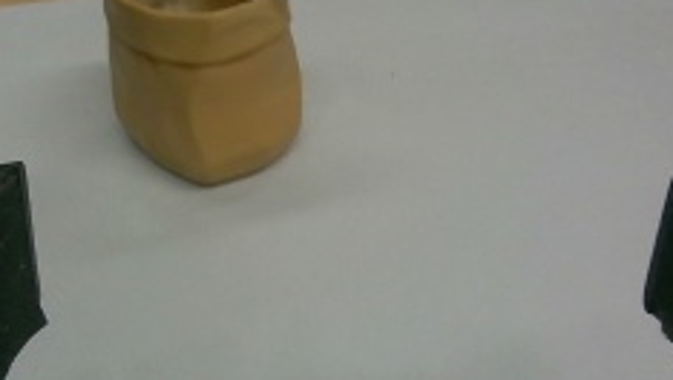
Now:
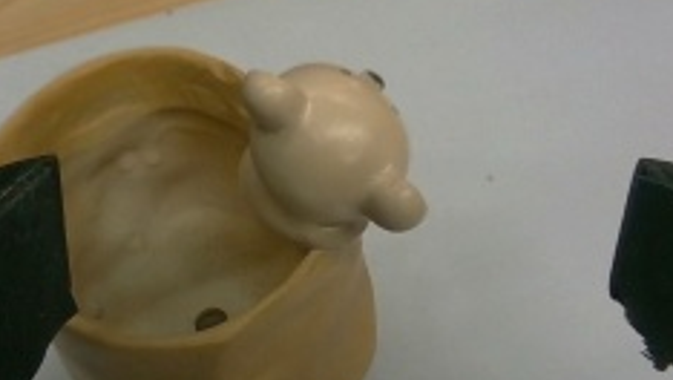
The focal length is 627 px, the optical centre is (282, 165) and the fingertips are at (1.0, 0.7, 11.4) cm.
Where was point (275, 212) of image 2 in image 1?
out of view
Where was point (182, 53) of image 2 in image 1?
out of view
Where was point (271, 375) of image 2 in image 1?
[237, 65]
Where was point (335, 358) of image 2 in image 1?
[274, 91]
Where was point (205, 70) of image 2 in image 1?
out of view
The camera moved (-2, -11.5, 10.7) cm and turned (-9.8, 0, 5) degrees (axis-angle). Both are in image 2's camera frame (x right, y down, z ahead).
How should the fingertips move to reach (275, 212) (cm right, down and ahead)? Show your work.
In image 1: out of view, so can't triangulate
Estimated depth: about 11.1 cm
Right of the camera = (x - centre x) * depth / focal length = (275 - 282) * 11.1 / 627 = -0.1 cm
Down from the camera = (y - centre y) * depth / focal length = (212 - 165) * 11.1 / 627 = 0.8 cm
From the fingertips = (right, down, depth) - fingertips = (-0.1, 0.8, 11.1) - (1.0, 0.7, 11.4) = (-1.1, 0.1, -0.3) cm
Is that point where the fingertips would close? yes
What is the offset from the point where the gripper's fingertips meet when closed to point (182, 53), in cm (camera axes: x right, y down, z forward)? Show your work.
In image 1: out of view, so can't triangulate
Estimated depth: about 14.6 cm
Right of the camera = (x - centre x) * depth / focal length = (182 - 282) * 14.6 / 627 = -2.3 cm
Down from the camera = (y - centre y) * depth / focal length = (53 - 165) * 14.6 / 627 = -2.6 cm
From the fingertips = (right, down, depth) - fingertips = (-2.3, -2.6, 14.6) - (1.0, 0.7, 11.4) = (-3.3, -3.3, 3.2) cm
Is that point where the fingertips would close? no
